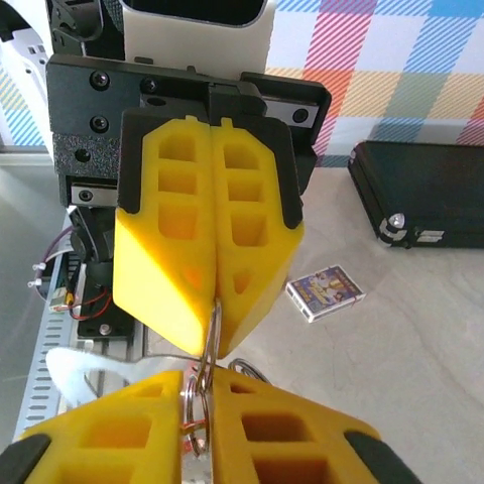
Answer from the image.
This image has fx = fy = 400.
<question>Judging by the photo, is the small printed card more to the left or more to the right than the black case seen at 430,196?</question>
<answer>left</answer>
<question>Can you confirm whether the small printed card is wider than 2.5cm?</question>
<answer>yes</answer>
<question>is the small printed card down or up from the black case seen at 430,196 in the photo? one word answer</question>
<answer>down</answer>
